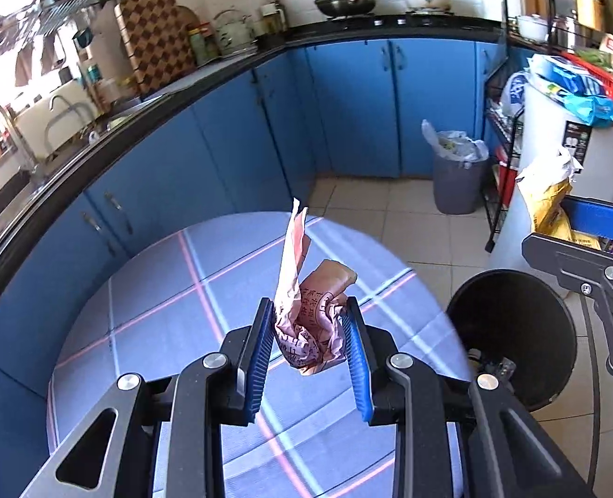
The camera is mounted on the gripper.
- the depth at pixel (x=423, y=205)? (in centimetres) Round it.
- Depth: 129 centimetres.
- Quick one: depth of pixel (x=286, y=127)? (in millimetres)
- Close to 1157 millimetres.
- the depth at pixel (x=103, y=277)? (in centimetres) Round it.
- 47 centimetres from the camera.
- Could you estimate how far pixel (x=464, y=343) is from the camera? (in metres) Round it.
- 0.50 metres, roughly.
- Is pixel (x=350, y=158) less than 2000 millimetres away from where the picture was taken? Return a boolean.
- true
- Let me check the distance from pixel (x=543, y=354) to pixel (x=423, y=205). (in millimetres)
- Close to 1035 millimetres.
